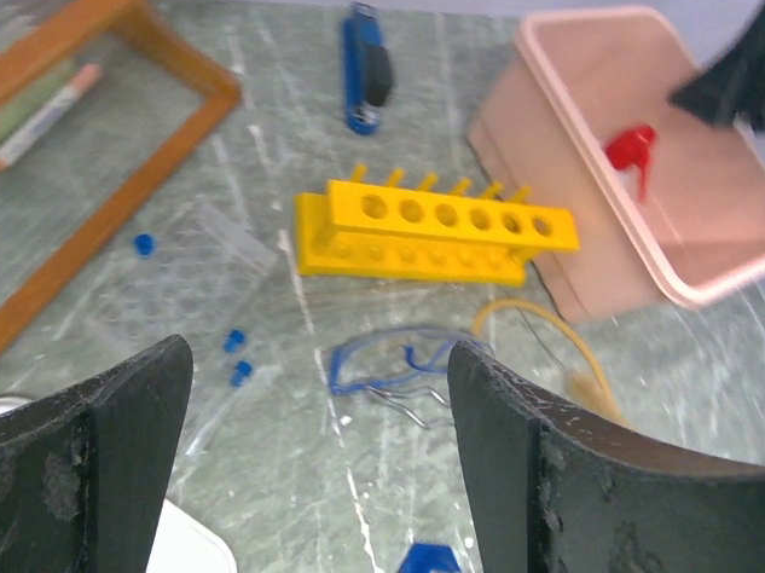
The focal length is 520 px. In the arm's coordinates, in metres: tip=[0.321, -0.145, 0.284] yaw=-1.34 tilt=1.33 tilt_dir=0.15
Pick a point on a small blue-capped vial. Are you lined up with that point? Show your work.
Small blue-capped vial: at (143, 241)
Where the gripper would land if lowered straight down: (214, 454)
Gap right in the picture ≈ -0.069 m
Gap up in the picture ≈ 0.121 m
Picture right, in the arm's axes = (cos(yaw), sin(yaw)) = (cos(-1.34), sin(-1.34)) = (0.229, -0.973)
Picture up, in the arm's axes = (-sin(yaw), cos(yaw)) = (0.973, 0.229)
Move = gap right * picture right + gap up * picture up = -0.069 * (0.229, -0.973) + 0.121 * (0.973, 0.229) = (0.102, 0.095) m
New position = tip + move = (0.321, -0.145) + (0.102, 0.095) = (0.423, -0.050) m
Distance to move = sqrt(0.102^2 + 0.095^2) = 0.139 m
Lined up (within 0.02 m)? 0.139 >= 0.02, so no
